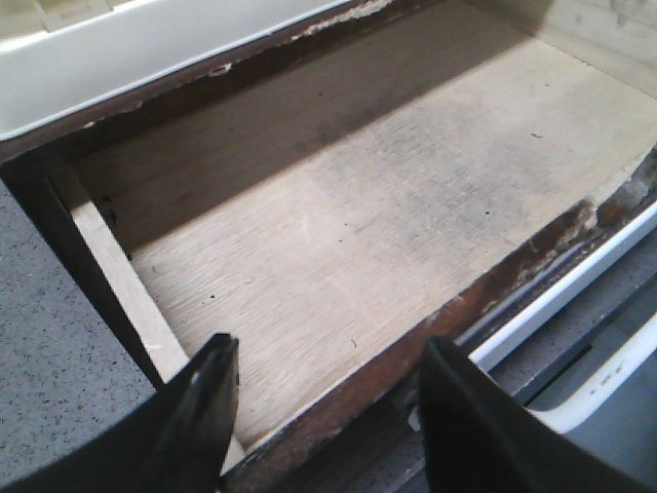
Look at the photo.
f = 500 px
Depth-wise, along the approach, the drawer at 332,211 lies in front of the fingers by 15.1 centimeters.
